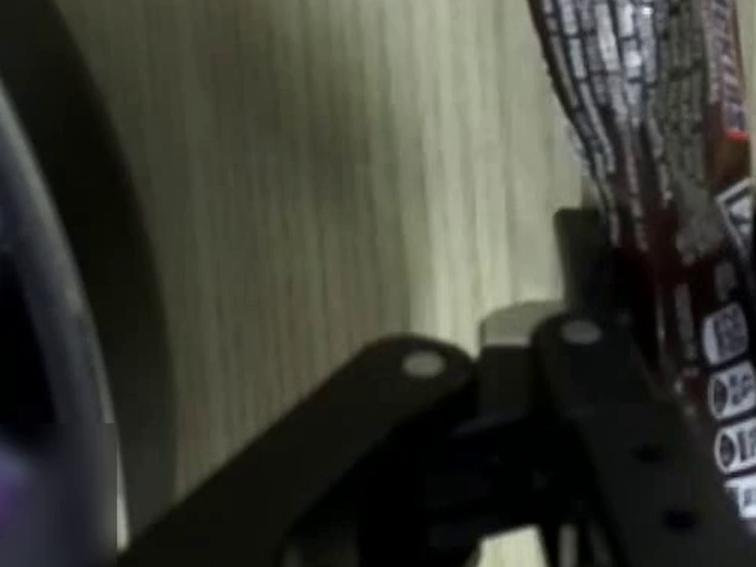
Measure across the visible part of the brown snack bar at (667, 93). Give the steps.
Physical span: about 2.6 cm
Opposite edges: (561, 107), (744, 84)
Span in pixels = sqrt((744 - 561)^2 + (107 - 84)^2) = 184 px
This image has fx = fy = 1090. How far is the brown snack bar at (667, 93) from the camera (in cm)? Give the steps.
Distance from the camera = focal length * physical span / span in pixels = 1090 * 2.6 / 184 = 15.4 cm
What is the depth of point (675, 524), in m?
0.09
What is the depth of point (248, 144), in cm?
17.9
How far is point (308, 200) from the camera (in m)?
0.18
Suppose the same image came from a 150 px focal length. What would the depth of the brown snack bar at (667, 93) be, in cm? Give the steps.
Distance from the camera = focal length * physical span / span in pixels = 150 * 2.6 / 184 = 2.1 cm
